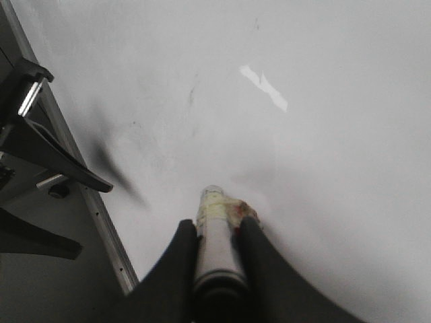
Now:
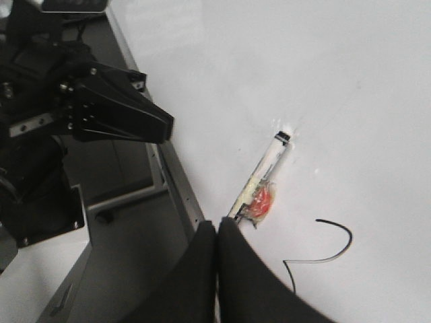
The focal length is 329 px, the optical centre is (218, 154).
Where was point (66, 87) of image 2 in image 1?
moved
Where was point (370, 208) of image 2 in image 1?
[282, 190]
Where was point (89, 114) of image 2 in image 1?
moved
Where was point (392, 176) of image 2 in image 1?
[305, 147]
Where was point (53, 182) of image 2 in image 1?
moved
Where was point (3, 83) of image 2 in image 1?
moved
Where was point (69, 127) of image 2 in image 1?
moved
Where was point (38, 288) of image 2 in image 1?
out of view
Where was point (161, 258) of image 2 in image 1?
hidden
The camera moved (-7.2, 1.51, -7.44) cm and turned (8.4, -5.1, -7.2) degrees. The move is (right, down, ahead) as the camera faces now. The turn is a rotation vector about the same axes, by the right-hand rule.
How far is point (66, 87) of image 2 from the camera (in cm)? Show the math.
Same point in image 1: it moved, so can't triangulate
Estimated depth ≈ 23.7 cm
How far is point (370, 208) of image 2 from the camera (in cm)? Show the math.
Same point in image 1: (282, 190)
Lens distortion: small
Without the rotation = (282, 190) rotated by (-8.4, 5.1, 7.2) degrees = (307, 251)
Shift in x = 307 − 370 = -63 px
Pixels from centre = 307 − 218 = 89 px
Depth = (focal length × move right − pixels from centre × move ahead) ÷ shift = (329 × (-7.2) − 89 × (-7.44)) ÷ (-63) = (-2368.8 − (-662.16)) ÷ (-63) = -1706.64 ÷ (-63) = 27.1 cm
